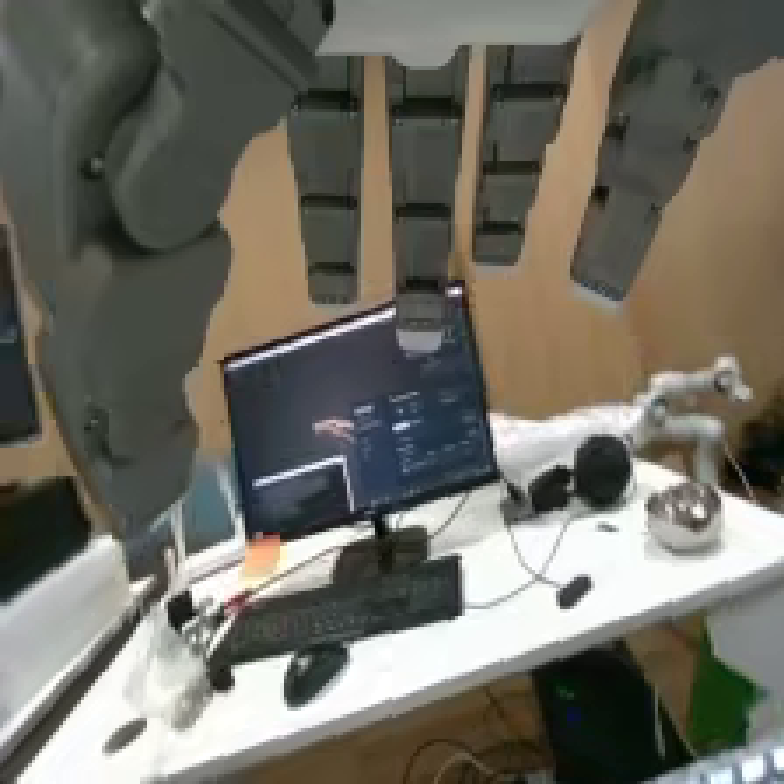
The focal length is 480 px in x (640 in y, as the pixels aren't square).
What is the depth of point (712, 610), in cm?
71.1
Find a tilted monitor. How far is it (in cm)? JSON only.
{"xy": [365, 421], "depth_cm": 102.3}
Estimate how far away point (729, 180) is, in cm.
279.7
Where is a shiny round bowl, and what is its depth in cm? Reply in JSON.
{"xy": [684, 516], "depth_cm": 75.5}
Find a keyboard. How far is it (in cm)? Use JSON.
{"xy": [337, 614], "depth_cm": 84.9}
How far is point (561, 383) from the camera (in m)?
2.661
